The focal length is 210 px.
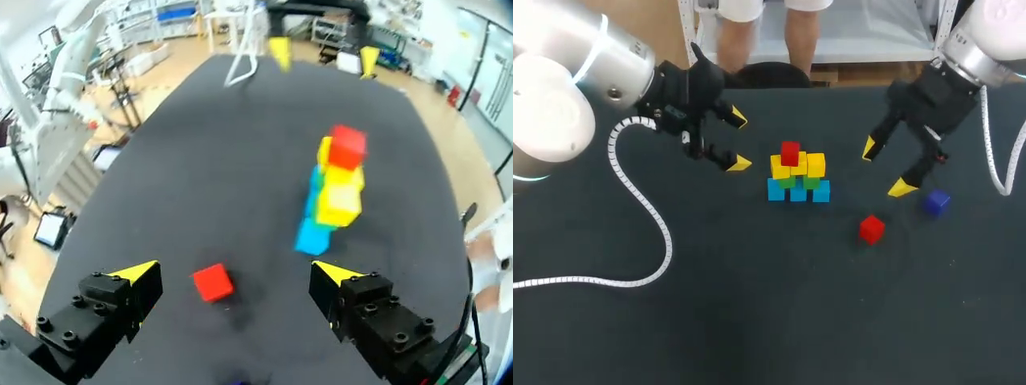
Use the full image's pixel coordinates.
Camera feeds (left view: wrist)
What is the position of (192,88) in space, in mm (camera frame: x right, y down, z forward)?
(-152, -253, 440)

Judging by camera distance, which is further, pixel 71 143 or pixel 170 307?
pixel 71 143

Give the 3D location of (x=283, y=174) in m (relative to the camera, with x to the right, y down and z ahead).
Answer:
(0.039, -0.027, 0.298)

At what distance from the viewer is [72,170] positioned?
0.420m

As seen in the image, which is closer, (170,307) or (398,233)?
(170,307)

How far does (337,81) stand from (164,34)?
461.9cm

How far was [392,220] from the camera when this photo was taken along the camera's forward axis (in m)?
0.257

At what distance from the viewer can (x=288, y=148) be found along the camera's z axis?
328 mm

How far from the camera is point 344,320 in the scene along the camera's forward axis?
64 millimetres

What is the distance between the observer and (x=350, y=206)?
0.166m

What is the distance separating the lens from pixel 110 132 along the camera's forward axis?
4.932ft

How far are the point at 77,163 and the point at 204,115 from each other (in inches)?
17.13

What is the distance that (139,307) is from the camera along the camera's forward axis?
0.229 ft

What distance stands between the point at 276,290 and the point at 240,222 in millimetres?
93

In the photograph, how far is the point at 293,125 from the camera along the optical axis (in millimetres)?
361

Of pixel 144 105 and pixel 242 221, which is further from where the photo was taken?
pixel 144 105

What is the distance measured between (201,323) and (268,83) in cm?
49.8
